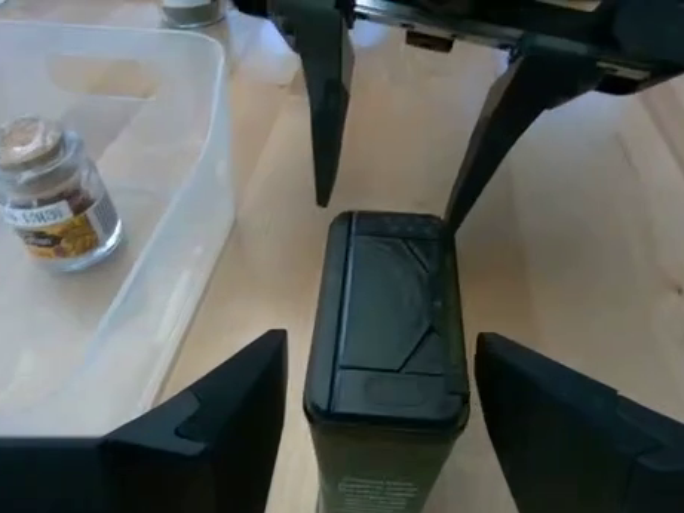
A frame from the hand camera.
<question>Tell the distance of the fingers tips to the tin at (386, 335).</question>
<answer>about 1.4 cm</answer>
